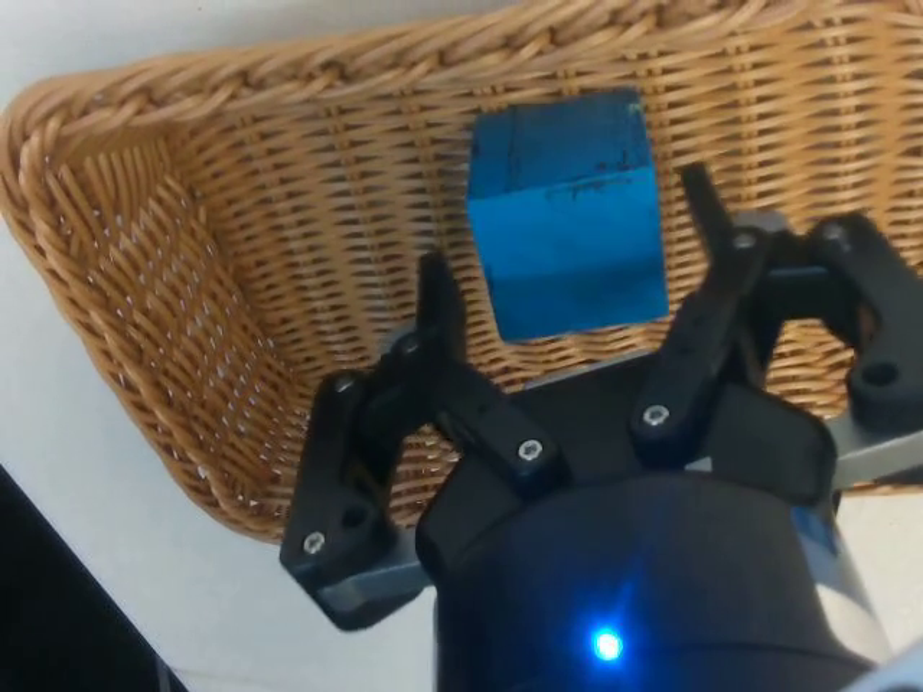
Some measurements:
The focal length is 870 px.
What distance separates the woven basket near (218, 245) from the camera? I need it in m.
0.307 m.
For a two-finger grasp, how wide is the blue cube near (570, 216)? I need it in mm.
Around 48 mm across.
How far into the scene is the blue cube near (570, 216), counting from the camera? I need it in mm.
It's 228 mm away.
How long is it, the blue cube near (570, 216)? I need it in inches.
2.7 in end to end.
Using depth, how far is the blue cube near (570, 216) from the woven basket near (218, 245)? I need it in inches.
5.4 in
